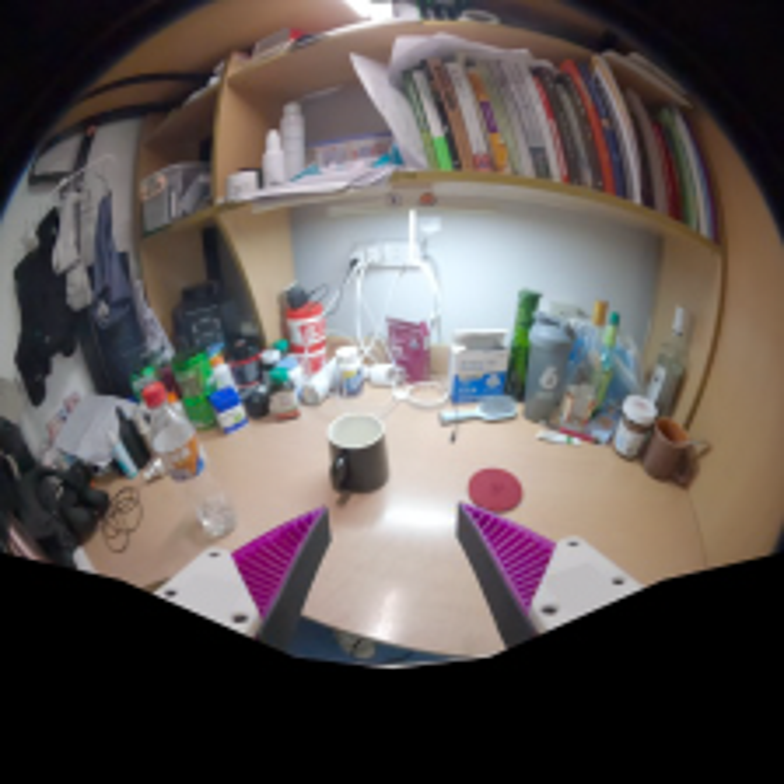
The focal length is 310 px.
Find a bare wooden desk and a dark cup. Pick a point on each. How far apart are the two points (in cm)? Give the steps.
Bare wooden desk: pixel (393, 526), depth ≈ 42.3 cm
Dark cup: pixel (358, 449), depth ≈ 43.4 cm
Gap across the image ≈ 12.7 cm
Depth gap = 43.4 − 42.3 = 1.1 cm
Straight-line distance = √(gap across the image² + depth gap²) = √(12.7² + 1.1²) = 12.7 cm
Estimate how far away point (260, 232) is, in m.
0.614
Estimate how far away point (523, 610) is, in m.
0.061
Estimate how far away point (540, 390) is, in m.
0.576
